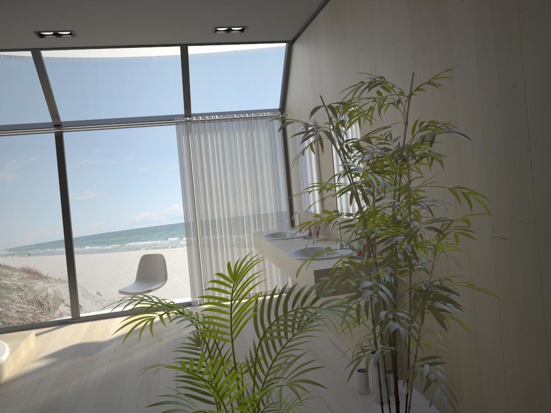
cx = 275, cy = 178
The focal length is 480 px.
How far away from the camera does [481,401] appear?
225 centimetres

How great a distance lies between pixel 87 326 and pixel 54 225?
10.4 metres

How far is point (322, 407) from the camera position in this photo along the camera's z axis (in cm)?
280

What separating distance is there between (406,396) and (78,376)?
2709mm

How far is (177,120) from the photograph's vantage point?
522 cm

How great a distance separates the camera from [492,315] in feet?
6.92

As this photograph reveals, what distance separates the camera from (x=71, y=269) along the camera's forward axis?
510 cm

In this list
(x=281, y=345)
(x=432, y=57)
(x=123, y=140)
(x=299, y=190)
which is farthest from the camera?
(x=123, y=140)

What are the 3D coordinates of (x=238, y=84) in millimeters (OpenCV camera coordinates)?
(-1218, -3038, 15510)

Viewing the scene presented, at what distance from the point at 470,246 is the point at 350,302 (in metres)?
0.77

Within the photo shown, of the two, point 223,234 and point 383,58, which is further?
point 223,234

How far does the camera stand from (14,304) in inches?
536

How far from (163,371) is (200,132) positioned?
102 inches

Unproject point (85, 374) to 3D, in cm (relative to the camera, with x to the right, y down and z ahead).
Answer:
(-145, 150, 363)

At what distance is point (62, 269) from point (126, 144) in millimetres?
4232

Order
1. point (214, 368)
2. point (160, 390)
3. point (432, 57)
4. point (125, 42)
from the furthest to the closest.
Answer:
point (125, 42), point (160, 390), point (432, 57), point (214, 368)

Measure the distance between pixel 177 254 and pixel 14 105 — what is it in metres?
6.53

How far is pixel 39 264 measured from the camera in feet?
45.9

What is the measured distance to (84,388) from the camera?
132 inches

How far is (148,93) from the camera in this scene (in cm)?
1525

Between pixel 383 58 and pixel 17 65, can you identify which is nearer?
pixel 383 58

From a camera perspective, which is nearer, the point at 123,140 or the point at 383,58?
the point at 383,58

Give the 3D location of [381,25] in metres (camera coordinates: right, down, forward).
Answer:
(0.65, -0.94, 2.92)
